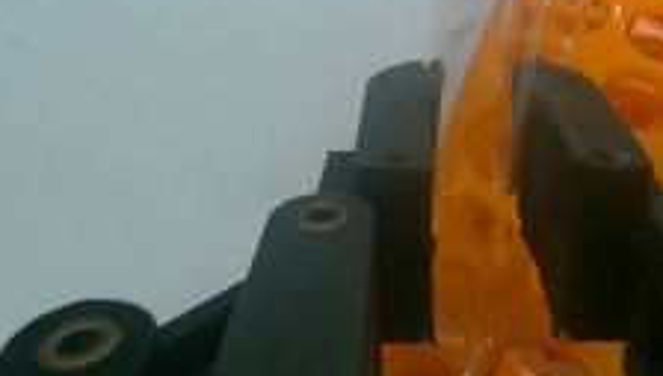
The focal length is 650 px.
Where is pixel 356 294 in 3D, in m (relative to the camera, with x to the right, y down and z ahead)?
(0.003, 0.010, 0.062)

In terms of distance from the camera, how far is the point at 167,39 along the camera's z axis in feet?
0.741

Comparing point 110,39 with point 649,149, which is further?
point 110,39

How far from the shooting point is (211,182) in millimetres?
191

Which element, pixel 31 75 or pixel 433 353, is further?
pixel 31 75

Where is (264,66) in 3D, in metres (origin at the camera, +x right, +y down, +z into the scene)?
(-0.021, -0.040, 0.214)

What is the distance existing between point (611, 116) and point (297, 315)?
4.9 cm

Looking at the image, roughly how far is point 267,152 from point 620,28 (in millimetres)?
104

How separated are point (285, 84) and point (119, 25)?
68mm

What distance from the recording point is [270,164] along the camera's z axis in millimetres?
192

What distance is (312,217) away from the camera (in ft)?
0.250

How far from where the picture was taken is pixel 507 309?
0.094 metres

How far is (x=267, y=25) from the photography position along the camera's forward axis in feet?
0.735

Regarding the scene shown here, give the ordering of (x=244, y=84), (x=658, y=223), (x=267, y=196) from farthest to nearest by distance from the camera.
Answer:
(x=244, y=84)
(x=267, y=196)
(x=658, y=223)

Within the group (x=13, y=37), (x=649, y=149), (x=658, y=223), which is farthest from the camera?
(x=13, y=37)

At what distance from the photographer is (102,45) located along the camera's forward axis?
0.227 meters

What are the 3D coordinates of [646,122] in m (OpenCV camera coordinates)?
(0.069, -0.014, 0.132)

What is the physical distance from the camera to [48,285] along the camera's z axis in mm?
180

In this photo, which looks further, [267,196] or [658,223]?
[267,196]

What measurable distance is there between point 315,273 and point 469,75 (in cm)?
3.2

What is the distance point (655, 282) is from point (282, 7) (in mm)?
186

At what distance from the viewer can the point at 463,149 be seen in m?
0.087

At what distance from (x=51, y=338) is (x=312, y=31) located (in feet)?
0.563
